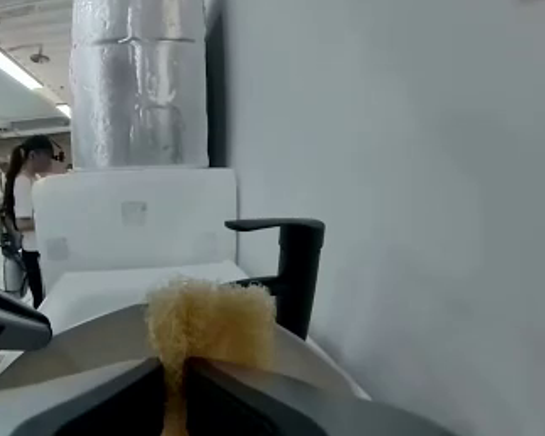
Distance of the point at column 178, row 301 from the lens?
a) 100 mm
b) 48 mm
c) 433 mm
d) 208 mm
a
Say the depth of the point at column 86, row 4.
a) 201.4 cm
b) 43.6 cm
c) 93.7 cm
b
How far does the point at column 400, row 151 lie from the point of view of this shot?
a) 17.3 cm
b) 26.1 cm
b
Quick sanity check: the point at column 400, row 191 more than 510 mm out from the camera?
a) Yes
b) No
b
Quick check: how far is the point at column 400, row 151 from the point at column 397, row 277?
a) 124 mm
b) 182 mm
a
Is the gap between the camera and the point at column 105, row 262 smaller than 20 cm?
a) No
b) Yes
a
